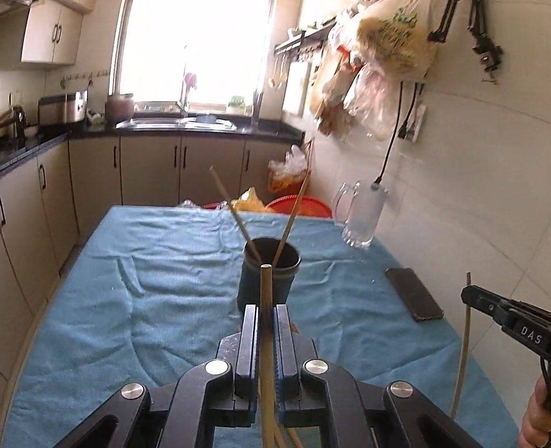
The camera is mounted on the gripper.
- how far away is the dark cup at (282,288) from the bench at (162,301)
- Approximately 18.6 centimetres.
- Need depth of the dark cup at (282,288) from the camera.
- Maybe 37.1 centimetres.
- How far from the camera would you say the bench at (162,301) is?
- I'd say 38.2 centimetres.
